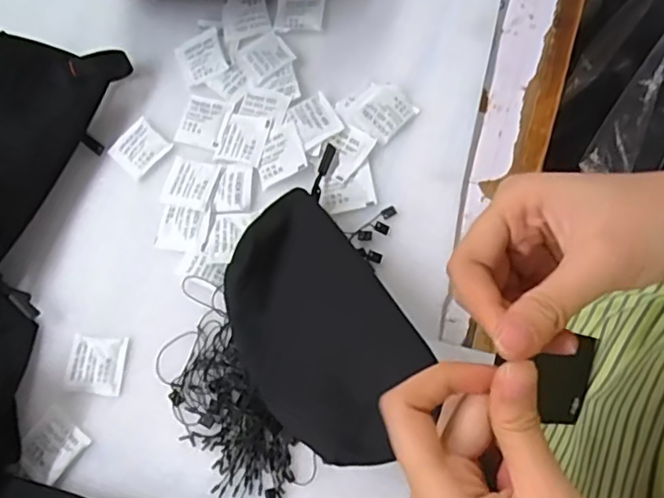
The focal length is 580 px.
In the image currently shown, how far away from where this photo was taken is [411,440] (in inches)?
8.62

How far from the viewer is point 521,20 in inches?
18.11

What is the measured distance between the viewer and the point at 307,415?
328 millimetres

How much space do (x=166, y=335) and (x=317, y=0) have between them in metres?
0.293

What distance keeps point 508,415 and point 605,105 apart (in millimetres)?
571

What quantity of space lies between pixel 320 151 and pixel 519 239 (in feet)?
0.720

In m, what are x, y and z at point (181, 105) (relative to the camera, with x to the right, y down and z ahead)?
(-0.120, -0.115, 0.466)

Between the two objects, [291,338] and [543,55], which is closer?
[291,338]

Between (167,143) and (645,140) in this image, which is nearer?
(167,143)

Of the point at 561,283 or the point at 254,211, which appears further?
the point at 254,211

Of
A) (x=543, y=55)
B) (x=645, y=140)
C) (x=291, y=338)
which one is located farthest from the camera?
(x=645, y=140)

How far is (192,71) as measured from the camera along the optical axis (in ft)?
1.544

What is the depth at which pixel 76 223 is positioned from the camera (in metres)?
0.451

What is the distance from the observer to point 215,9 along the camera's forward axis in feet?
1.595

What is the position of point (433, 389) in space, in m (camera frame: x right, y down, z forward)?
(0.040, 0.055, 0.230)

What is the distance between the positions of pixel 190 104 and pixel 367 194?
16.3cm

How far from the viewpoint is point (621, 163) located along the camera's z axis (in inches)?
24.46

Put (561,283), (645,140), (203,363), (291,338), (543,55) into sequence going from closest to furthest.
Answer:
(561,283) < (291,338) < (203,363) < (543,55) < (645,140)

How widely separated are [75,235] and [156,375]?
131 mm

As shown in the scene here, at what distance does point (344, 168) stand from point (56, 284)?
23.3cm

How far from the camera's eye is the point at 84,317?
424mm

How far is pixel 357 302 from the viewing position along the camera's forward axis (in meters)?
0.362

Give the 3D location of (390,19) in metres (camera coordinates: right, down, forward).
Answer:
(0.046, -0.183, 0.463)
